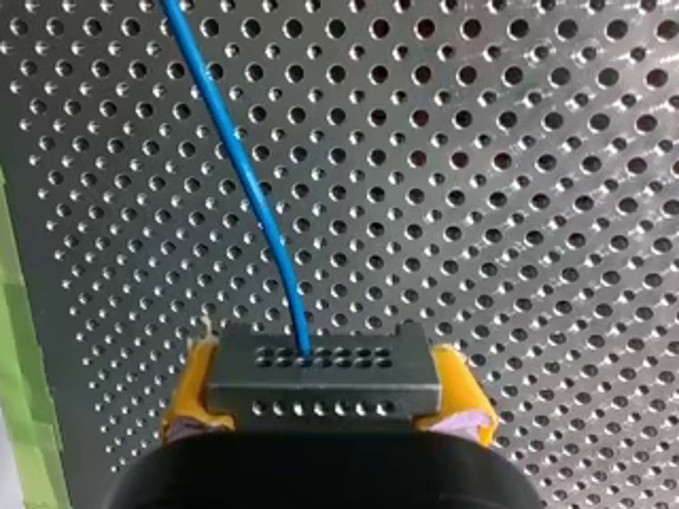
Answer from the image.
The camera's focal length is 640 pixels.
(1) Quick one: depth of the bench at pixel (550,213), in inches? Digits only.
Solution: 12.7
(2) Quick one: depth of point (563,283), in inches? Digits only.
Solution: 13.4
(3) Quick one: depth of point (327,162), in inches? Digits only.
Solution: 12.9
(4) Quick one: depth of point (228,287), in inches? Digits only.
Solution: 14.7
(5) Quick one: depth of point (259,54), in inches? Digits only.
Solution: 12.1
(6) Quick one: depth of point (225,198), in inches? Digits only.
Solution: 13.6
